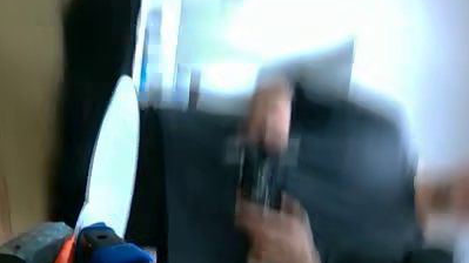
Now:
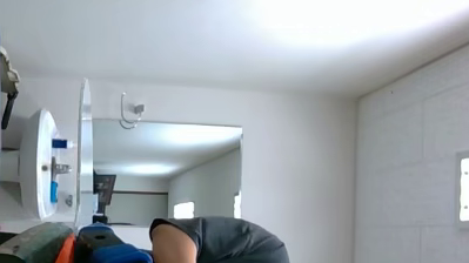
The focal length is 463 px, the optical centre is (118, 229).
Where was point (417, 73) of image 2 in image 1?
out of view
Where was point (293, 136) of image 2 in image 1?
[425, 19]
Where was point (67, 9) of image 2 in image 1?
out of view
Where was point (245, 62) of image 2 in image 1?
out of view
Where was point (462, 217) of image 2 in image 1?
out of view
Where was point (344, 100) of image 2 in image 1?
out of view
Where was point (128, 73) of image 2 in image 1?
out of view
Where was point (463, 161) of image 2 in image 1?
out of view
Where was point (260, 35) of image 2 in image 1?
out of view
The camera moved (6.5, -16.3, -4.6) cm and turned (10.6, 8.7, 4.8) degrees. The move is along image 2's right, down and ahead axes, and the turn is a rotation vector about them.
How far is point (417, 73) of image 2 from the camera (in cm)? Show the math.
In image 1: out of view, so can't triangulate
Depth ~ 224.0 cm
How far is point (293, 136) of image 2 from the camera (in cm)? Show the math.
In image 1: (425, 19)
Lens distortion: too large to triangulate
Depth ~ 267.2 cm
